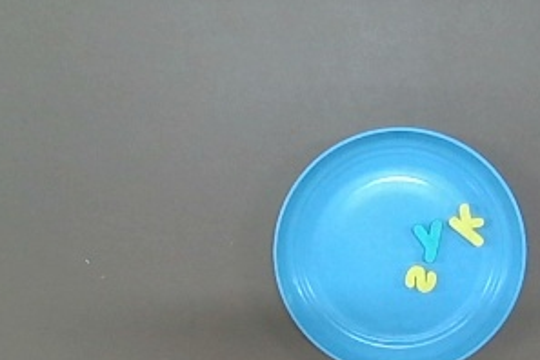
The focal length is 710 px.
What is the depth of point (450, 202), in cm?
56.4
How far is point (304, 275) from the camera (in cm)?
56.8
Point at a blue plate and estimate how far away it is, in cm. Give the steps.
Location: (362, 291)
Endpoints: (273, 251), (526, 251)
Span in the image = 526 − 273 = 253 px
True span ≈ 19.8 cm
Distance = focal length × true span ÷ span in the image = 710 × 19.8 ÷ 253 = 55.6 cm
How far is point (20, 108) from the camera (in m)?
0.578
